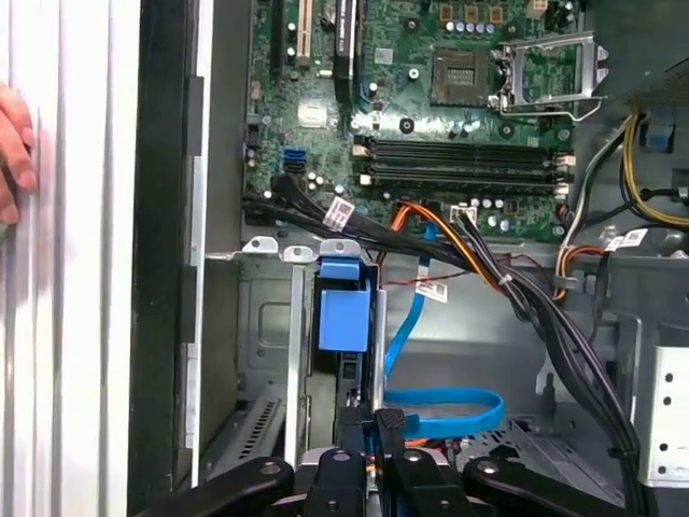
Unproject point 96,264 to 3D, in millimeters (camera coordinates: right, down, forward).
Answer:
(-201, 1, 348)

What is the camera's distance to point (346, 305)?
0.185m

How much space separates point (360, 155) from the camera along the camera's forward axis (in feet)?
1.044

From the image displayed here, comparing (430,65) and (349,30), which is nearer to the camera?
(349,30)

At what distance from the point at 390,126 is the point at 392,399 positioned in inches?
7.79

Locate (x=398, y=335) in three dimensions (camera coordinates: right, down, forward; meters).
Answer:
(0.037, 0.047, 0.277)

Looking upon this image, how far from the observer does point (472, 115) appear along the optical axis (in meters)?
0.322

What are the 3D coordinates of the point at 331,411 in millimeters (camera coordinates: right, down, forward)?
(-5, 67, 192)

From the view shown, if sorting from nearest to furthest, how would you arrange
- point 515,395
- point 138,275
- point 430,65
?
1. point 138,275
2. point 430,65
3. point 515,395

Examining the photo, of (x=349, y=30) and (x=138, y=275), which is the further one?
(x=349, y=30)

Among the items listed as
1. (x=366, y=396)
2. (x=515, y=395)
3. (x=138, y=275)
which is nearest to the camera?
(x=138, y=275)

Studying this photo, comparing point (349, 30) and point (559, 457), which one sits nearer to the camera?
point (349, 30)

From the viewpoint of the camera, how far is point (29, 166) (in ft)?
1.101

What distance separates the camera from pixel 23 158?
33.1cm

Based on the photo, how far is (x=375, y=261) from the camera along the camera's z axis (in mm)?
274

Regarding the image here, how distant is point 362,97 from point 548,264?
18.9 cm

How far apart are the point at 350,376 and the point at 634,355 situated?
169mm

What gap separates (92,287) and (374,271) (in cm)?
26.8

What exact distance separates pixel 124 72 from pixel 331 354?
0.988 ft

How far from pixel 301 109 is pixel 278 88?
0.024 metres

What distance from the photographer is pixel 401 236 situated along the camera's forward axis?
26.4 centimetres

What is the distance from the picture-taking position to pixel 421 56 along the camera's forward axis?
0.320 metres

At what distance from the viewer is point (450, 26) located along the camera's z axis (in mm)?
313
